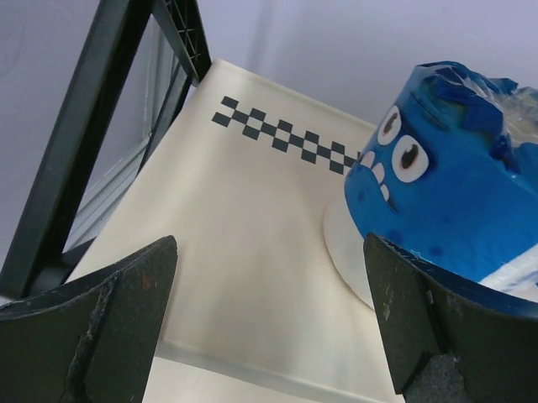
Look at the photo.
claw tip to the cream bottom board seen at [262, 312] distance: 3.9 cm
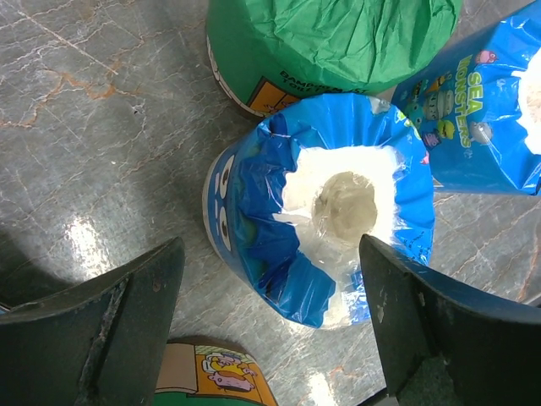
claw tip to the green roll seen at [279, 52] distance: 8.1 cm
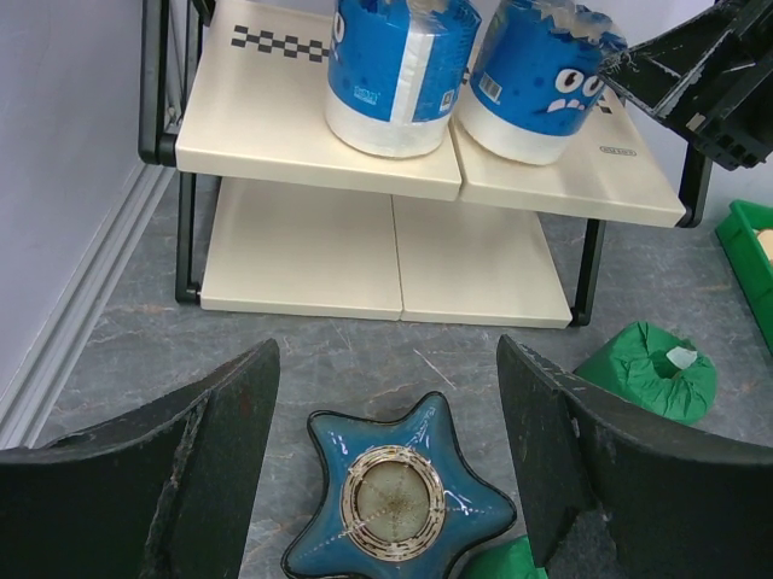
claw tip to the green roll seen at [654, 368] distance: 44.6 cm
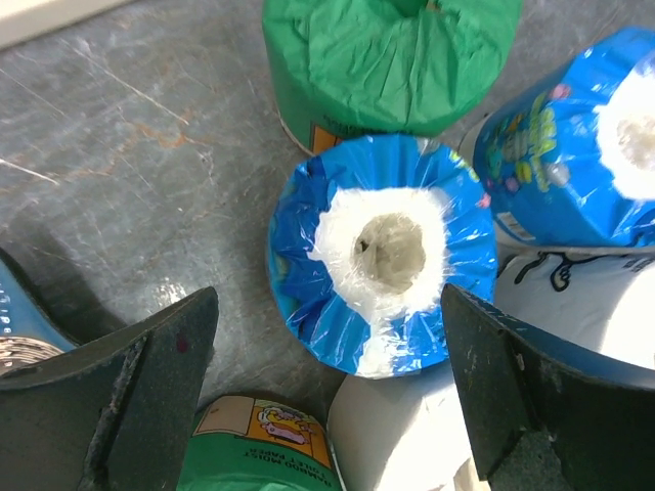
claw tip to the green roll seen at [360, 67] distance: 9.3 cm
